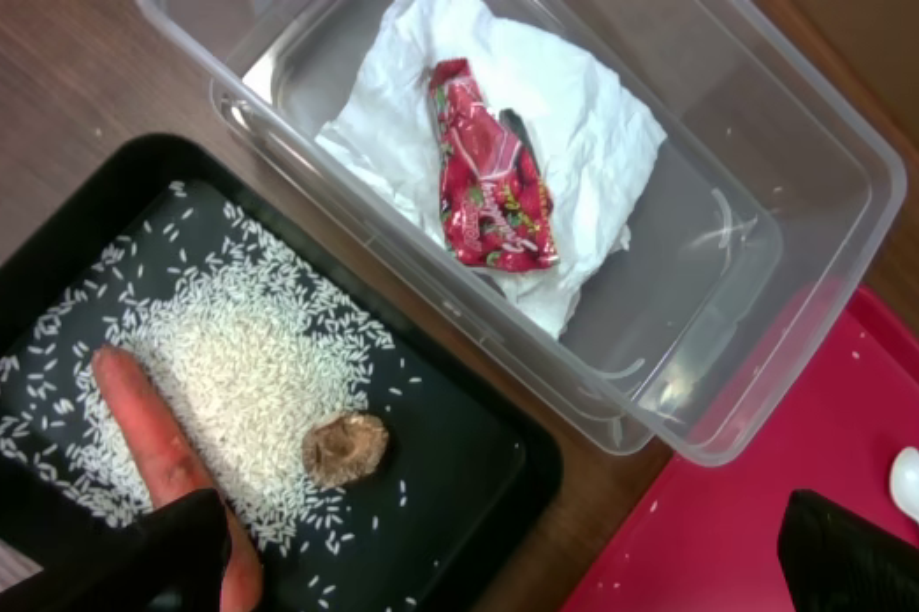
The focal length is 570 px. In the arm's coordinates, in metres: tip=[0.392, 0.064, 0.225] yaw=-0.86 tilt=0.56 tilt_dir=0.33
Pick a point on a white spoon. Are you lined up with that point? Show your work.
White spoon: at (912, 486)
Where the gripper would land: (410, 401)
Gap right in the picture ~ 0.341 m
Gap up in the picture ~ -0.060 m
Picture right, in the arm's axes = (cos(yaw), sin(yaw)) = (cos(-0.86), sin(-0.86)) = (0.652, -0.758)
Picture up, in the arm's axes = (-sin(yaw), cos(yaw)) = (0.758, 0.652)
Move = gap right * picture right + gap up * picture up = 0.341 * (0.652, -0.758) + (-0.060) * (0.758, 0.652) = (0.177, -0.298) m
New position = tip + move = (0.392, 0.064) + (0.177, -0.298) = (0.569, -0.234) m
Length of the move = sqrt(0.177**2 + (-0.298)**2) = 0.347 m
Lined up (within 0.02 m)? 0.347 >= 0.02, so no
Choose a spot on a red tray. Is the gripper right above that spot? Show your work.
Red tray: at (686, 572)
Where the gripper would land: (410, 401)
Gap right in the picture ~ 0.174 m
Gap up in the picture ~ -0.109 m
Picture right, in the arm's axes = (cos(yaw), sin(yaw)) = (cos(-0.86), sin(-0.86)) = (0.652, -0.758)
Picture up, in the arm's axes = (-sin(yaw), cos(yaw)) = (0.758, 0.652)
Move = gap right * picture right + gap up * picture up = 0.174 * (0.652, -0.758) + (-0.109) * (0.758, 0.652) = (0.031, -0.203) m
New position = tip + move = (0.392, 0.064) + (0.031, -0.203) = (0.423, -0.139) m
Length of the move = sqrt(0.031**2 + (-0.203)**2) = 0.205 m
Lined up (within 0.02 m)? 0.205 >= 0.02, so no
